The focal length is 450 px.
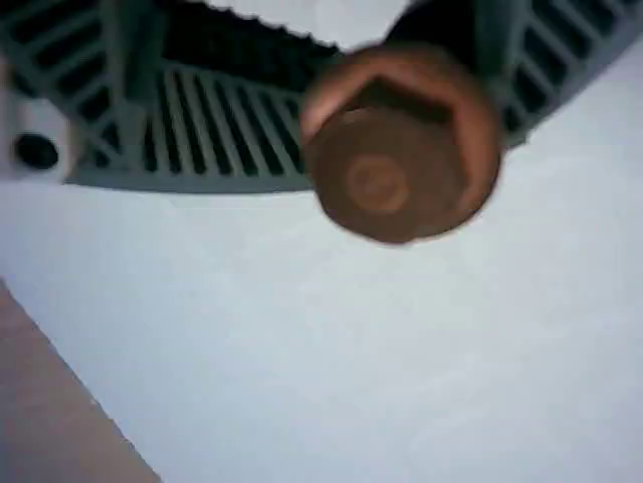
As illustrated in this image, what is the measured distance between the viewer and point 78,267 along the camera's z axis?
0.200 meters

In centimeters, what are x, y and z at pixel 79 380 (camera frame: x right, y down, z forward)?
(-9.7, 5.6, 18.3)

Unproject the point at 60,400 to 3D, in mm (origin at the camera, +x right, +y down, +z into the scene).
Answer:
(-101, 62, 177)

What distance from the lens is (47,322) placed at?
188 mm

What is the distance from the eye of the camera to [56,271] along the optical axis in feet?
0.644

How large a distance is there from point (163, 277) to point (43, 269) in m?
0.048

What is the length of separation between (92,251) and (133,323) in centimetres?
3.8

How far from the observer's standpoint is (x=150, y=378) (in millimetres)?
193

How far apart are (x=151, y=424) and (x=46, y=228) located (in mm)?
96

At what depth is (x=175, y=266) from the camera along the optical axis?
21.8cm

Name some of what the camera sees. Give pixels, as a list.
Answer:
- black sleeve (442, 30)

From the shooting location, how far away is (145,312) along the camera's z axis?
8.04 inches

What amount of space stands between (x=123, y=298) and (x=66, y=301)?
2.2 cm

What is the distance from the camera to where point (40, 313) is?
188 mm

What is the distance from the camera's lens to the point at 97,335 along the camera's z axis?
19.3cm
